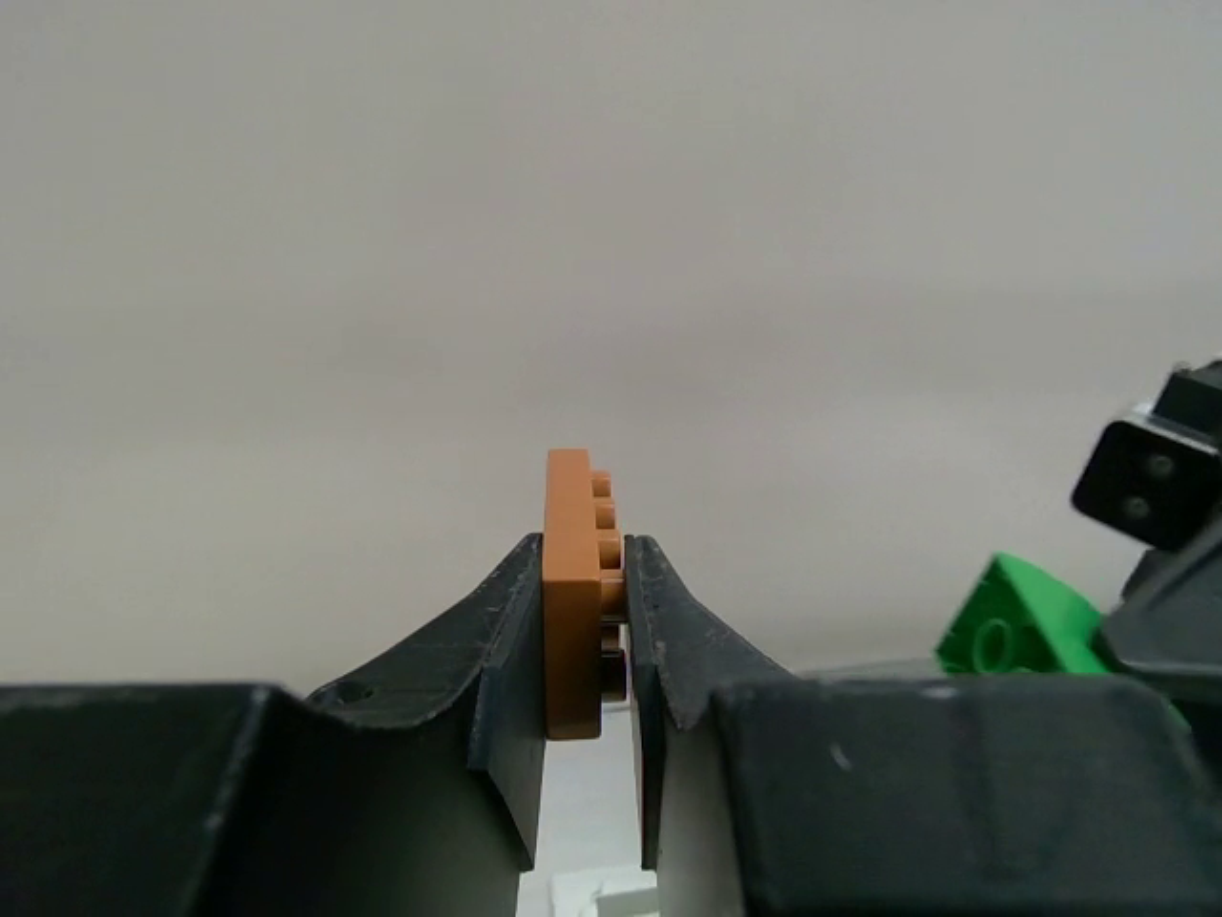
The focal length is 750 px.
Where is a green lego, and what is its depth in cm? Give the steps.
Location: (1020, 621)
Opposite edges: (959, 614), (1098, 614)
Size in the image = 1098 − 959 = 139 px
Physical size ≈ 3.3 cm
Depth = focal length × physical size / size in the image = 750 × 3.3 / 139 = 17.8 cm
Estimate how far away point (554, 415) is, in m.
0.443
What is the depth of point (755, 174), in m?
0.395
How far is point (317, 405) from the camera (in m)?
0.415
